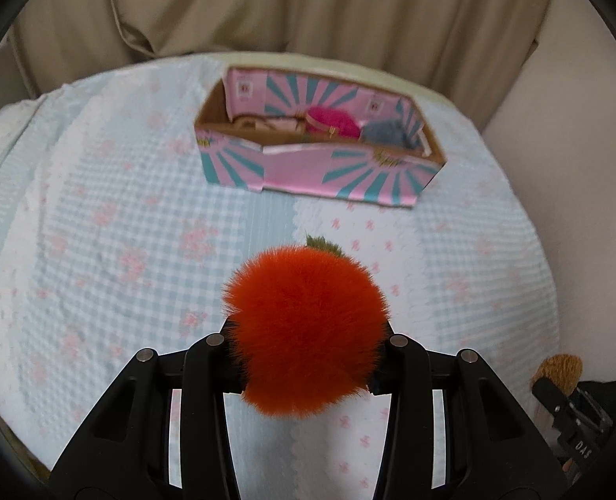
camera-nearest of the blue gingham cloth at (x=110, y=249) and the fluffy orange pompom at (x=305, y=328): The fluffy orange pompom
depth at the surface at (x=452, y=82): 61 cm
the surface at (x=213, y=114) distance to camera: 27 cm
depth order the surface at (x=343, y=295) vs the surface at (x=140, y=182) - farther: The surface at (x=140, y=182)
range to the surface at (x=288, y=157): 26 cm
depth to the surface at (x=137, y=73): 42 cm
